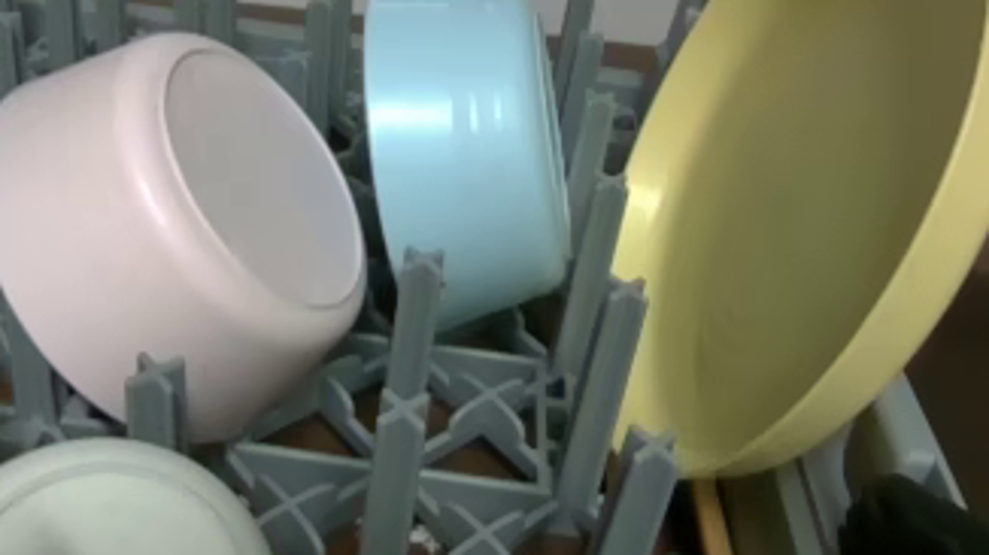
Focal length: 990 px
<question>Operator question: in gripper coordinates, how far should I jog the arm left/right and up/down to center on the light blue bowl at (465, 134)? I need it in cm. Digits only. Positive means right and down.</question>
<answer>(1.7, 4.1)</answer>
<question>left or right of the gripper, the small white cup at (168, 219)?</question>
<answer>left</answer>
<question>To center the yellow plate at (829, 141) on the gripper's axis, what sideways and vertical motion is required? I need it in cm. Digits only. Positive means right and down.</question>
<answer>(12.1, 4.4)</answer>
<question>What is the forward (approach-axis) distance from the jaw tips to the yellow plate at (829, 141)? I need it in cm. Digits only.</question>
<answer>18.6</answer>
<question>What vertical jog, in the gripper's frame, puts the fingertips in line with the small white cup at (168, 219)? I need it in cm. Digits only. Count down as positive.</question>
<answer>4.1</answer>
